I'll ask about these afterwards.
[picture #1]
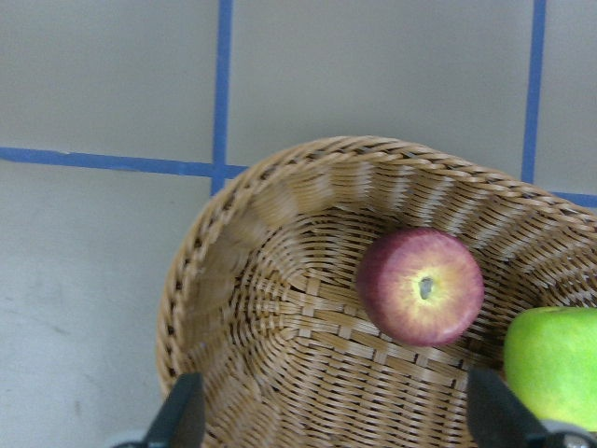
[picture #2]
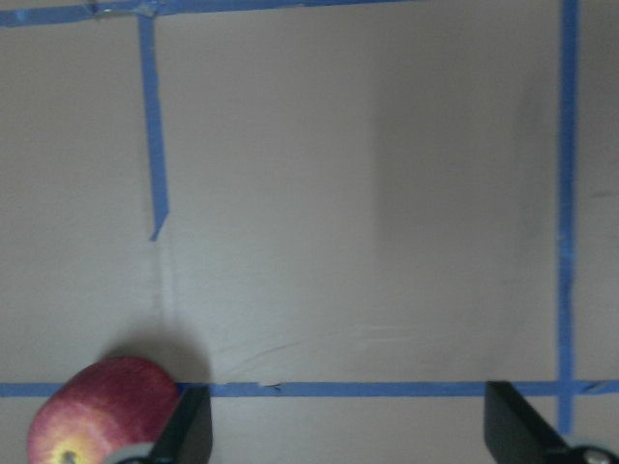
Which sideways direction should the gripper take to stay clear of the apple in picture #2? right
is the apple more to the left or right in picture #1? right
